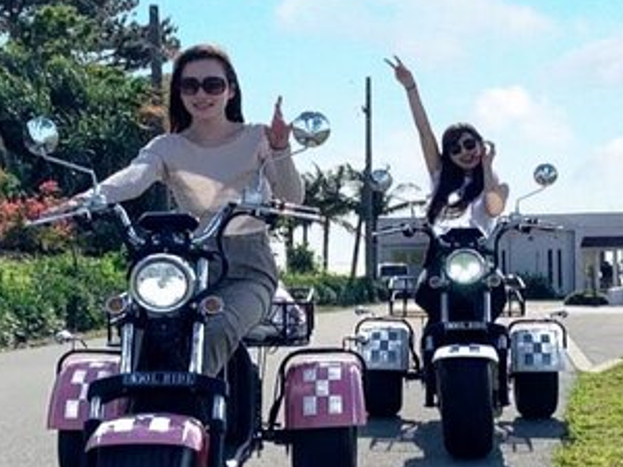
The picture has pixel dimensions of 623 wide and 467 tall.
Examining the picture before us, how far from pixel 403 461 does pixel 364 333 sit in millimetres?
1738

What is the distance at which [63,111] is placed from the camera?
36.1m

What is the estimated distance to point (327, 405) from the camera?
5.87m

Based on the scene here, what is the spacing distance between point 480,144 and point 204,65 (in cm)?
313

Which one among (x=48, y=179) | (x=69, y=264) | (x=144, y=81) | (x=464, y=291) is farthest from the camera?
(x=144, y=81)

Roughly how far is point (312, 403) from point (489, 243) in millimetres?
2402

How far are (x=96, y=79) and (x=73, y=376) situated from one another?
109 feet

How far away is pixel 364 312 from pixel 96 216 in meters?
4.68

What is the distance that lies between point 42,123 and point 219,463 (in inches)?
63.4

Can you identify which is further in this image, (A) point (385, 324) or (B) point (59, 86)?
(B) point (59, 86)

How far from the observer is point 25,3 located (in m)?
63.3

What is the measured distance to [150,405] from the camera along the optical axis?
4718mm

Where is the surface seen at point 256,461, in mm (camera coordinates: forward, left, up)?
(7445, 289, -1197)

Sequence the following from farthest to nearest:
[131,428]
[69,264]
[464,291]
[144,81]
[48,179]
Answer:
1. [144,81]
2. [48,179]
3. [69,264]
4. [464,291]
5. [131,428]

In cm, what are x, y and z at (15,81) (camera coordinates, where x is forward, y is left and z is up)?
(3395, 712, 365)

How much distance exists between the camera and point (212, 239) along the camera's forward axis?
486 centimetres

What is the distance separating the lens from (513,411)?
953cm

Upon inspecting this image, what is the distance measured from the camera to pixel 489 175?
328 inches

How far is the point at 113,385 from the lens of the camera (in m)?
4.67

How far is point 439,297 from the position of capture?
8.05 m

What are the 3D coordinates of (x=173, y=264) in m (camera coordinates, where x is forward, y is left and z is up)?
(4.59, 0.45, -0.10)

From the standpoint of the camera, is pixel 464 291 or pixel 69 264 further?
pixel 69 264

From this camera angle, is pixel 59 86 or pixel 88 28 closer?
pixel 59 86
